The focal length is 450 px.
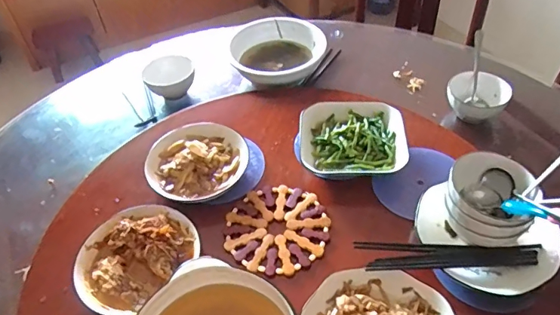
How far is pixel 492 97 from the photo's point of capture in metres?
0.896

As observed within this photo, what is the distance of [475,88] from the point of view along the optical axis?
0.911 m

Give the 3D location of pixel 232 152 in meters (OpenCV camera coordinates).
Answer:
(-0.085, -0.009, 0.801)

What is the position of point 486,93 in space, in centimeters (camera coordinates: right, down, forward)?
(41.0, -12.8, 90.3)

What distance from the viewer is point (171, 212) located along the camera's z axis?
2.297 feet

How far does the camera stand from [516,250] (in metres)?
0.622

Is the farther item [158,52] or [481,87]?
[158,52]

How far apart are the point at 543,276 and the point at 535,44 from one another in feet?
4.955

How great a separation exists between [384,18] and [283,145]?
6.627 feet

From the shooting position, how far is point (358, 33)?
117.0 cm

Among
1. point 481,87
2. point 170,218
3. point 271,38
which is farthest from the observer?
point 271,38

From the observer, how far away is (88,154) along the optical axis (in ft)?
2.978

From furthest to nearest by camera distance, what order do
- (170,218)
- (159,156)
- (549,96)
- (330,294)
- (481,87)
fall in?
(549,96) > (481,87) > (159,156) > (170,218) > (330,294)

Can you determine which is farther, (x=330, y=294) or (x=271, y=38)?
(x=271, y=38)

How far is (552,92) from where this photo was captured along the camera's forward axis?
4.110 feet

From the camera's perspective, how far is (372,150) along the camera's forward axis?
761mm

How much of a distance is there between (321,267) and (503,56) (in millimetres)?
1646

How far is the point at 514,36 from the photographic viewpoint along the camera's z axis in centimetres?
187.1

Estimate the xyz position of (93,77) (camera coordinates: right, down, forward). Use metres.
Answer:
(-0.438, -0.187, 1.064)

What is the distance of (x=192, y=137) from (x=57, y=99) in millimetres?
437

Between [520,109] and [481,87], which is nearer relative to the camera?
[481,87]

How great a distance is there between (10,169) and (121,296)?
0.475 meters

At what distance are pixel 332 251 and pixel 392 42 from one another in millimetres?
652
